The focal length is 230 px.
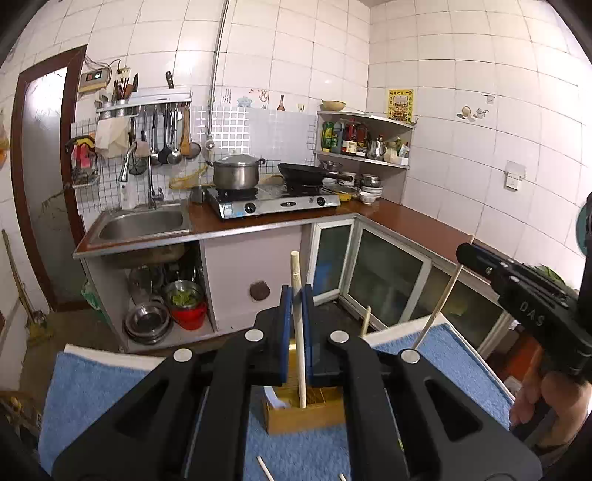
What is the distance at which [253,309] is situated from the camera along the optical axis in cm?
134.6

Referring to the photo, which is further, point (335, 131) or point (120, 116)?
point (335, 131)

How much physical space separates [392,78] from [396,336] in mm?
1933

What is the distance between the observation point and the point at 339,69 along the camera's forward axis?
59.46 inches

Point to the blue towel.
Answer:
(85,389)

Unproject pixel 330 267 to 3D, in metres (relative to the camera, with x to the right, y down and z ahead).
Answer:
(0.224, 0.207, 1.467)

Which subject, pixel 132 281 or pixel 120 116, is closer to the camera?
pixel 120 116

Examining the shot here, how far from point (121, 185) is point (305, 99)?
139.2 centimetres

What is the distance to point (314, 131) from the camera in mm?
1654

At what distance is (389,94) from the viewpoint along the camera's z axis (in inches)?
60.66

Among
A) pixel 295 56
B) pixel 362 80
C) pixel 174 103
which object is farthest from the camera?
pixel 362 80

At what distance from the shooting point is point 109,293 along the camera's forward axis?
34.18 inches

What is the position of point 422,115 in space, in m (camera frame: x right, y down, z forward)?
(0.951, -0.904, 1.347)

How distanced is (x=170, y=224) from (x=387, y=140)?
164.2cm

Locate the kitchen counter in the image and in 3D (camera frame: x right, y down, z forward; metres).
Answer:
[259, 224], at (-0.168, -0.053, 1.052)

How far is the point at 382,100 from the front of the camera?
63.98 inches

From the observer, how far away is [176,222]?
100.7 centimetres

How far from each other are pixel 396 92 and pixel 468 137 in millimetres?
725

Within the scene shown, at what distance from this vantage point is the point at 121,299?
3.479ft

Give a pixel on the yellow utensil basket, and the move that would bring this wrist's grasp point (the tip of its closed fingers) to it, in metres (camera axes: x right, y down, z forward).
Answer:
[307, 416], offset (0.017, 0.215, 0.112)

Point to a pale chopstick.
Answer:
[298, 329]
